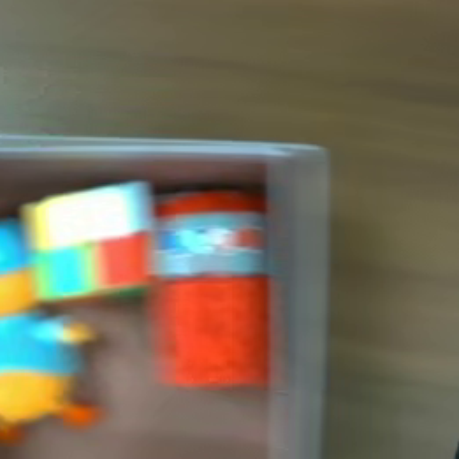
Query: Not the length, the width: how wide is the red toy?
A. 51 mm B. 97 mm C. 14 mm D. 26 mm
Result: A.
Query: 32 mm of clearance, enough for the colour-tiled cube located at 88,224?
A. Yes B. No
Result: B.
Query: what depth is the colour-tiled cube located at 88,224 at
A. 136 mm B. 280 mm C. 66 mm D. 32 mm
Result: B.
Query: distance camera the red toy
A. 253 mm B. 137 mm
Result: A.
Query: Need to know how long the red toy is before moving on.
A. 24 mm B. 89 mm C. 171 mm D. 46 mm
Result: B.
